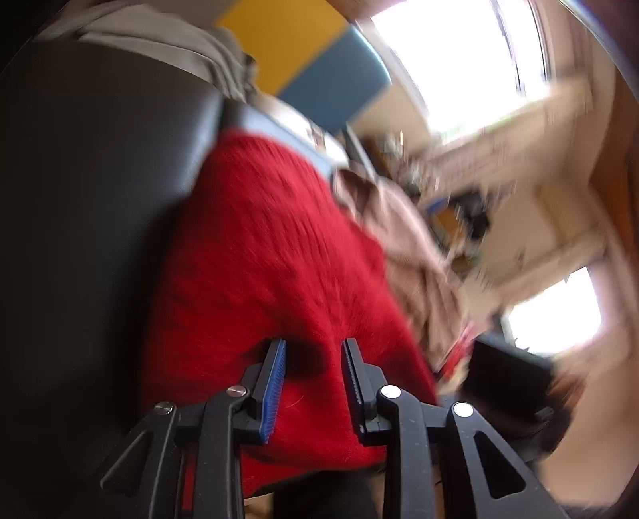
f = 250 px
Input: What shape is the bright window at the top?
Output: Roughly rectangular
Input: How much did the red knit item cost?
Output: I can't tell its price from the photo.
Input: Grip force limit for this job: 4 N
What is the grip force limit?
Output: The grip force limit is 4 N.
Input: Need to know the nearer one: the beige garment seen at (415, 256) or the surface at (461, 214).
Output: the beige garment seen at (415, 256)
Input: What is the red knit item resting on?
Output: It is resting on a dark, smooth, leather-like seat or sofa.
